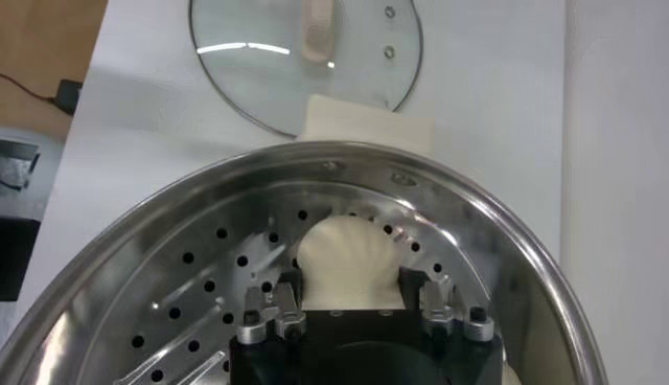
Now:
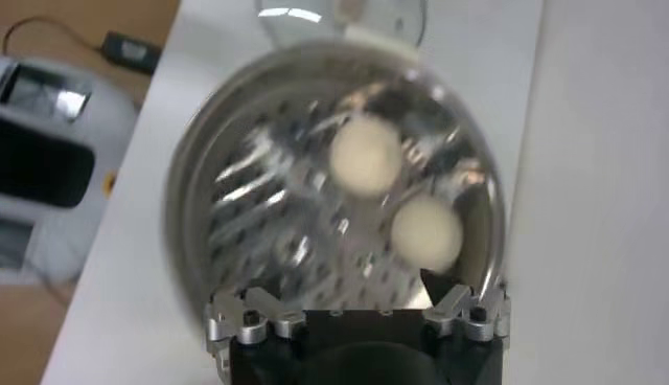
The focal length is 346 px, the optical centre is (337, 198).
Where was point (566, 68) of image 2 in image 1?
[611, 84]
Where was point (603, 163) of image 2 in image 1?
out of view
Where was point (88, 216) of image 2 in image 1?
hidden
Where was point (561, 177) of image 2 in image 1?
[627, 235]
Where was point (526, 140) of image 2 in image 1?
[566, 180]
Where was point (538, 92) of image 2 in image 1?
[574, 116]
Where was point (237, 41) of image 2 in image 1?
[173, 102]
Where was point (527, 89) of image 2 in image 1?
[559, 113]
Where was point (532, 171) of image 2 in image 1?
[580, 221]
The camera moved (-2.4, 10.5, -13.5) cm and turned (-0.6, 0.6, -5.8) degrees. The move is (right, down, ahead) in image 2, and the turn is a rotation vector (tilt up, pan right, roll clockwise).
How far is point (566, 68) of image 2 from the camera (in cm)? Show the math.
Match in image 1: (611, 84)
Lens distortion: small
With the camera's turn undone = (611, 84) rotated by (0.6, -0.6, 5.8) degrees = (616, 109)
Shift in x = 616 - 566 = 50 px
Pixels from centre = 616 - 337 = 279 px
Depth = (focal length · move right - pixels from centre · move ahead) / shift = (346 · (-2.4) - 279 · (-13.5)) / 50 = (-830.4 - (-3766.5)) / 50 = 2936.1 / 50 = 58.7 cm
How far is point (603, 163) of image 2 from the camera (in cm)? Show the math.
Match in image 1: out of view, so can't triangulate
Depth ≈ 47.5 cm
